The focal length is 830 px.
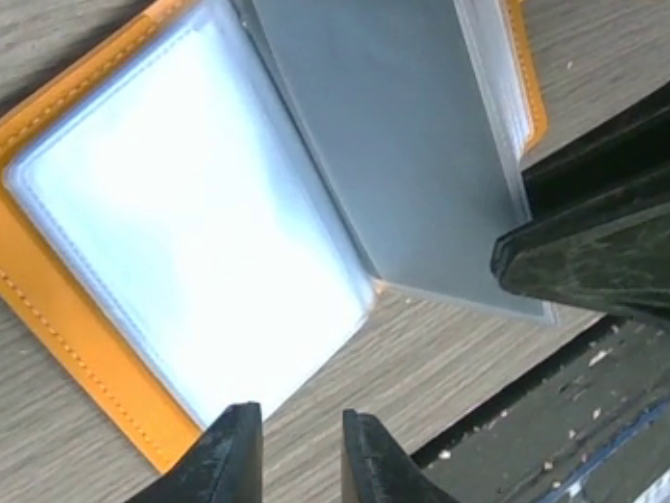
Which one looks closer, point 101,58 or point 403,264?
point 101,58

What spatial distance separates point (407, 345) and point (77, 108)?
13.5 cm

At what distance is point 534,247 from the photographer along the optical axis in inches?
6.43

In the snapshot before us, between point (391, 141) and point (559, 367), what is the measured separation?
17.7 cm

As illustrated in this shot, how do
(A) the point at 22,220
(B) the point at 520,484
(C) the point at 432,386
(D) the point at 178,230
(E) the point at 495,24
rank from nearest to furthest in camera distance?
(A) the point at 22,220
(D) the point at 178,230
(E) the point at 495,24
(C) the point at 432,386
(B) the point at 520,484

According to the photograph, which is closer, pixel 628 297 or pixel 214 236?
pixel 628 297

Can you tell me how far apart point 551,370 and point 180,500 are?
0.823ft

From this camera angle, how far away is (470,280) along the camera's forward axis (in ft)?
0.641

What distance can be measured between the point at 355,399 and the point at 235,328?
64mm

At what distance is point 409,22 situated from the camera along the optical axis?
6.06 inches

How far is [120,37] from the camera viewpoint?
170mm

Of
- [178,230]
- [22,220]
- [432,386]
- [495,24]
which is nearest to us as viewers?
[22,220]

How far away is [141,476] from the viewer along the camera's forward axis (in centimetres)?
20.7

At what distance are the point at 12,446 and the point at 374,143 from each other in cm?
10.5

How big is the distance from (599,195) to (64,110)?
0.106 meters

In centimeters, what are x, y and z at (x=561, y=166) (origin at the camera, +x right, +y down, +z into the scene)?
(4.8, -1.8, 17.9)

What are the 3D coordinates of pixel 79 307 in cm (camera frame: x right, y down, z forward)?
(-5.5, 1.2, 17.9)

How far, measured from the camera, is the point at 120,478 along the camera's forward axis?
20.3 cm

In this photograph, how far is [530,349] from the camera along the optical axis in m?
0.308

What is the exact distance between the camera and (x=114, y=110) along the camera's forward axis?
167mm

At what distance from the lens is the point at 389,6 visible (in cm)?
15.4

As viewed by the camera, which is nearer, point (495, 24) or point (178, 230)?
point (178, 230)

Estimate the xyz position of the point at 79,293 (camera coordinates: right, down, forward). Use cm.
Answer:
(-5.5, 0.9, 17.7)
